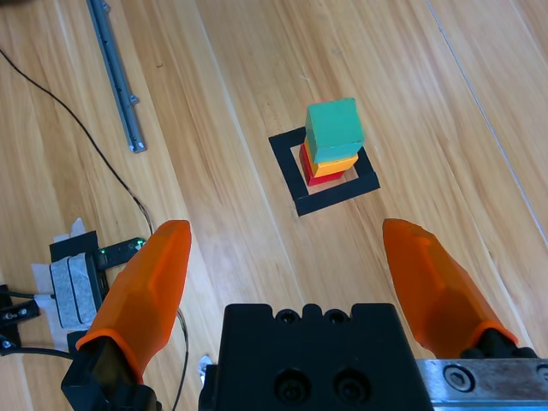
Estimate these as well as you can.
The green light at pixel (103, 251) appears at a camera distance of 37.4 cm.
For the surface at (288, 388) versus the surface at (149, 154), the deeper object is the surface at (149, 154).
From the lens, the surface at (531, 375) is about 7.4 cm away.
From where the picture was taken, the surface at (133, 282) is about 10.0 cm away.
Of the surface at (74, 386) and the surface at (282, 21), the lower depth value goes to the surface at (74, 386).
